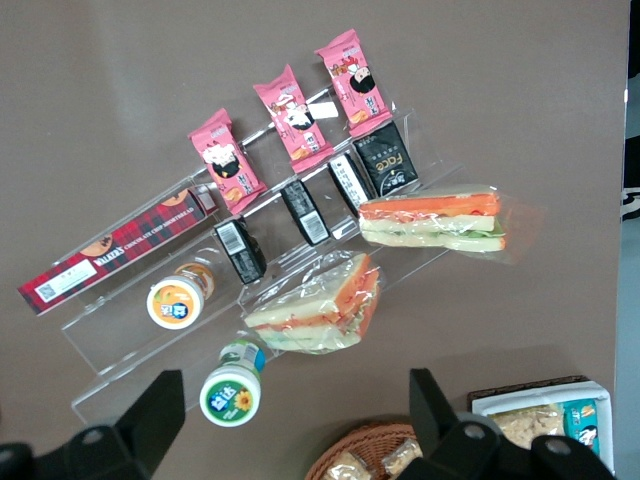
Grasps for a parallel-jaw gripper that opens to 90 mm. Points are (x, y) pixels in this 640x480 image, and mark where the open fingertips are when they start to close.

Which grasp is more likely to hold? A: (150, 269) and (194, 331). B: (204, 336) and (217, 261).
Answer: A

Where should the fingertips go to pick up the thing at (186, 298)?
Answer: [[156, 271], [207, 318]]

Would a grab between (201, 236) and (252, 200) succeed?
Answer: Yes

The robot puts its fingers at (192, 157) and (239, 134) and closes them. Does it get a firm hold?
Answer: No

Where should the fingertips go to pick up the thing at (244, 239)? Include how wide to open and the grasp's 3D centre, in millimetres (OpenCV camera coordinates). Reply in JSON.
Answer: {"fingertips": [[205, 224], [264, 224]], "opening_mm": 68, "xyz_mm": [-103, -19, 445]}

